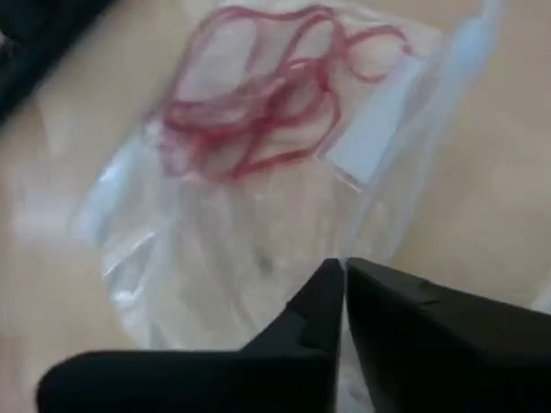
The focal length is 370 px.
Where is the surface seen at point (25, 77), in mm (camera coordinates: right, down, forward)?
(-194, -101, 307)

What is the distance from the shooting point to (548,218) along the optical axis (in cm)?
9.6

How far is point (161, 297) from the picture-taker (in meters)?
0.162

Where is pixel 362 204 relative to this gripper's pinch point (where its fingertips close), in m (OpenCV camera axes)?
(0.011, -0.020, 0.020)

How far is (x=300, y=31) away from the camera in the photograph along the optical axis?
0.176 m

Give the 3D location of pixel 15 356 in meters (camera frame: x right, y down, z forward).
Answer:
(-0.133, 0.077, 0.201)

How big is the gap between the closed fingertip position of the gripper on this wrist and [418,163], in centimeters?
4.6

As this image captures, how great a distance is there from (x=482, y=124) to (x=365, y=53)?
0.059 meters

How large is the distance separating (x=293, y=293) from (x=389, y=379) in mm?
64

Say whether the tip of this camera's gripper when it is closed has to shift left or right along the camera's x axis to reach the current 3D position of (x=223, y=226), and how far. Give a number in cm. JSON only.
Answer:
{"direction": "left", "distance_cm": 4.1}

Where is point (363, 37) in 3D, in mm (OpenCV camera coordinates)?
(37, -71, 154)

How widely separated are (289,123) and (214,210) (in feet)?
0.162

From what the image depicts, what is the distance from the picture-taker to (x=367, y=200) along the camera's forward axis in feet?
0.416

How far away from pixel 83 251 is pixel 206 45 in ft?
0.427

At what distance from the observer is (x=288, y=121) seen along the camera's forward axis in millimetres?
159

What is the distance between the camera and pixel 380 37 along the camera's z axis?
5.89 inches

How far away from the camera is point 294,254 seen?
13.5cm

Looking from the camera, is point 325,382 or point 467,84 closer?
point 325,382

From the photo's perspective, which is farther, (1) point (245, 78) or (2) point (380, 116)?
(1) point (245, 78)

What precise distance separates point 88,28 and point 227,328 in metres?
0.278

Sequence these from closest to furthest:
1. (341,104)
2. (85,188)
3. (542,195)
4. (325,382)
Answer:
(325,382)
(542,195)
(341,104)
(85,188)

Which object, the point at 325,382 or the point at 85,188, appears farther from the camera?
the point at 85,188

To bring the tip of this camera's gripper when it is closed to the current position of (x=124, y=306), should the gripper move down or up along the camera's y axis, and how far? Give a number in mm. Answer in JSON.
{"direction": "down", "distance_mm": 26}

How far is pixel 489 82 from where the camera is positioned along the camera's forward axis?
0.388ft

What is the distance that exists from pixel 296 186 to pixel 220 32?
0.117 metres

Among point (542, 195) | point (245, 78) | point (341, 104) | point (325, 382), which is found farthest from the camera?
point (245, 78)

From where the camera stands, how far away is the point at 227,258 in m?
0.150
